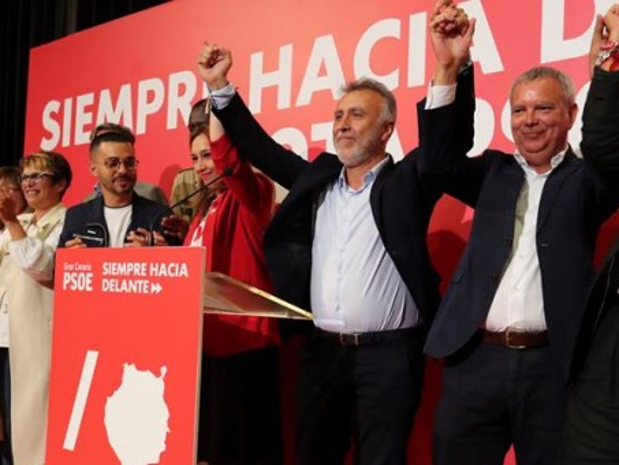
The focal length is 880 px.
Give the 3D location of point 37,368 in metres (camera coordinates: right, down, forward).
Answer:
(-1.04, 0.52, 3.40)

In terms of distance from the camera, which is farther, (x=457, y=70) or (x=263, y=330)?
(x=263, y=330)

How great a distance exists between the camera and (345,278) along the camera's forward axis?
9.01 feet

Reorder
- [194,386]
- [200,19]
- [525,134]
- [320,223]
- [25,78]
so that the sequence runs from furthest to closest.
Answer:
1. [25,78]
2. [200,19]
3. [320,223]
4. [525,134]
5. [194,386]

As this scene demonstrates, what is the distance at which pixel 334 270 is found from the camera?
2.78 meters

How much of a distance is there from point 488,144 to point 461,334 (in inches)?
44.4

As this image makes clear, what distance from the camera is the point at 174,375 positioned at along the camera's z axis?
2.11 m

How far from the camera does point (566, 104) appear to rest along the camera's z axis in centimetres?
245

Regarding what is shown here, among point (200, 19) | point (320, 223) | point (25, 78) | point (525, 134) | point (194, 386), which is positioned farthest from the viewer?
point (25, 78)

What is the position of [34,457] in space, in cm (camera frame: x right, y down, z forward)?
(-104, 85, 337)

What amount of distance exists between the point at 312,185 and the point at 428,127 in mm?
595

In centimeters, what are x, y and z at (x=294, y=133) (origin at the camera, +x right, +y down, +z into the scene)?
(-7, -44, 395)

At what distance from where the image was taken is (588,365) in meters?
2.05

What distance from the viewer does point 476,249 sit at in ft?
7.96

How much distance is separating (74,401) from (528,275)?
123 cm

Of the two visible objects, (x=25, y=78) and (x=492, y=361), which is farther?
(x=25, y=78)

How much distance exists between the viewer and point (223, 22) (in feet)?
14.4

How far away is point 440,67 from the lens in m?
2.41

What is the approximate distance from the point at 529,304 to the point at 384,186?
642 millimetres

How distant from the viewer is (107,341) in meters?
2.27

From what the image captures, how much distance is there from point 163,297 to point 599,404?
105 cm

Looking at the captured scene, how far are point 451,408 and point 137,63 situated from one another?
3097 mm

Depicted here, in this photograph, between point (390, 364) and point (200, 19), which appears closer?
point (390, 364)
